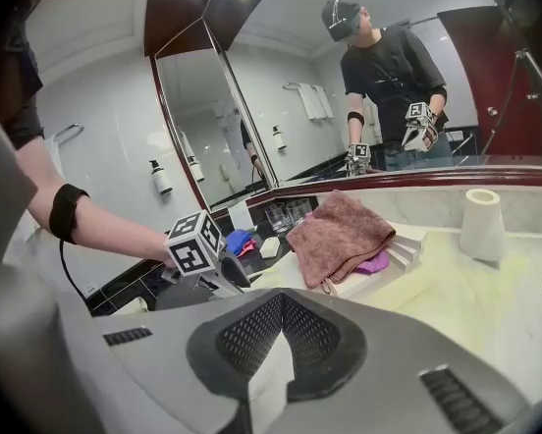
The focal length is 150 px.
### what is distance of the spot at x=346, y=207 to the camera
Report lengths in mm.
250 mm.

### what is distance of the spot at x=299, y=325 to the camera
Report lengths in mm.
79 mm.

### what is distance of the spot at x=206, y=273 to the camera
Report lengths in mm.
235 mm.

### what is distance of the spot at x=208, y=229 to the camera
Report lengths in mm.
237 mm.

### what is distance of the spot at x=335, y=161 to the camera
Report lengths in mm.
1446 mm.

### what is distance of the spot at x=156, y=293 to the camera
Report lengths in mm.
630 mm.

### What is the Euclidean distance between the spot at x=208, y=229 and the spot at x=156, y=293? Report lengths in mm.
741 mm.

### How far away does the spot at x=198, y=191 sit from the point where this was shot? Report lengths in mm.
722 mm.

